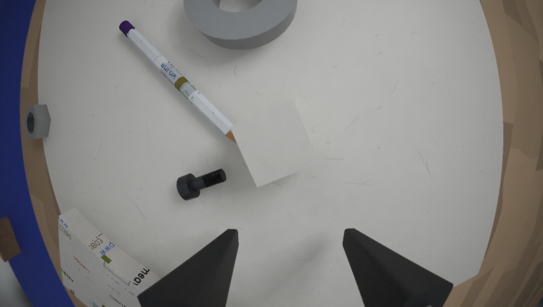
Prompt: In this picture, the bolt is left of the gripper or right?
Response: Left, that's it.

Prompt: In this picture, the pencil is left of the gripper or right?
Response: Left, that's it.

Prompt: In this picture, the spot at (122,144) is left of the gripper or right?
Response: Left, that's it.

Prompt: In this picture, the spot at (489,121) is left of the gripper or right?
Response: Right, that's it.

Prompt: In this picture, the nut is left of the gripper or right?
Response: Left, that's it.

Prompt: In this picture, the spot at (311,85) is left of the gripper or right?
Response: Right, that's it.

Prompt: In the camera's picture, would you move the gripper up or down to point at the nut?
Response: Go up.

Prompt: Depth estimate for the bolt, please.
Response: The depth is 0.122 metres.

